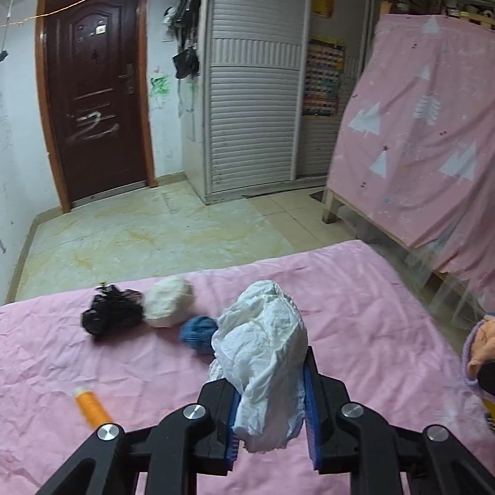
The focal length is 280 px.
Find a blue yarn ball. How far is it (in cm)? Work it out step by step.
Pixel: (197, 332)
Opposite edges: (195, 351), (200, 315)
Size in the image = sqrt((200 - 195)^2 + (351 - 315)^2) = 36 px
True size ≈ 3.4 cm
Distance from the camera = focal length * true size / size in the image = 280 * 3.4 / 36 = 26.4 cm
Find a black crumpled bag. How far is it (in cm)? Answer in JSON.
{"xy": [112, 313], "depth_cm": 24.7}
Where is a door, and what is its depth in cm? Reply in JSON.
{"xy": [96, 86], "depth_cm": 142.5}
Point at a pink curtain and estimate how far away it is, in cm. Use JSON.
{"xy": [478, 136], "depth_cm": 88.4}
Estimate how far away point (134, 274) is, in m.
1.42
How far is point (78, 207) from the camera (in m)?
1.95
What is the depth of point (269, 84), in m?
1.56
